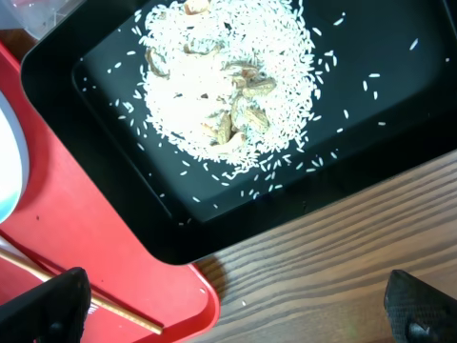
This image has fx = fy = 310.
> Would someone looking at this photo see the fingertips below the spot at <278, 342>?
No.
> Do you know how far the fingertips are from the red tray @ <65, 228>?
Distance is 27.1 centimetres.
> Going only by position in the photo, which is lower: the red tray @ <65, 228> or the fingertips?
The fingertips are lower in the photo.
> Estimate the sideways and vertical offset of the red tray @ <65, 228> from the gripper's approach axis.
Move the gripper 17.1 centimetres to the left and 10.7 centimetres down.
